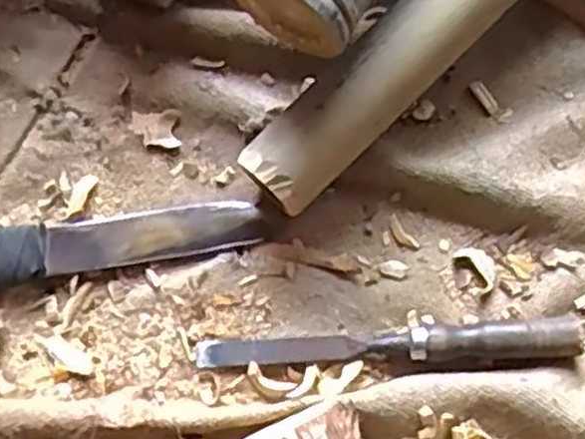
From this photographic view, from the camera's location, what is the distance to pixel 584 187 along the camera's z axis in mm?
506

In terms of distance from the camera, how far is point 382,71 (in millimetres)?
477

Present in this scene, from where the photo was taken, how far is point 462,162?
19.91 inches

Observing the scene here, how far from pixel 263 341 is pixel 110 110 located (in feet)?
0.632

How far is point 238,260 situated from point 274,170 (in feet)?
0.250

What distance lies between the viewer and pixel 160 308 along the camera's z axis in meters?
0.511

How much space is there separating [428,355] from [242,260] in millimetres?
136

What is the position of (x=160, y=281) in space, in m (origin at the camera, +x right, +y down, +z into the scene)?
(-0.087, 0.041, 0.513)

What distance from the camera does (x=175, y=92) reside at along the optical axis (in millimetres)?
536

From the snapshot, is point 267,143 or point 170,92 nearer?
point 267,143

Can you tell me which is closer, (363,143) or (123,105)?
(363,143)

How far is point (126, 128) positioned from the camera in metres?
0.536

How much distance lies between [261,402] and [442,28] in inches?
10.33

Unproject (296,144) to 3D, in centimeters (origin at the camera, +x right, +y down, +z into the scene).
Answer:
(0.2, -4.6, 47.6)

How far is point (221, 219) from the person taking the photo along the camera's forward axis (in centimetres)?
51.9

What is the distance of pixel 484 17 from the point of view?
489 mm

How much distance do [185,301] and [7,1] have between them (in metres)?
0.252

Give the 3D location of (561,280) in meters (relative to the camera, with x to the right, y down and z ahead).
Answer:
(0.177, 0.040, 0.504)

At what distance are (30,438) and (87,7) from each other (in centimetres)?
29.2

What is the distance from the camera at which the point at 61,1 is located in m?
0.552

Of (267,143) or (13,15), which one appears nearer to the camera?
(267,143)
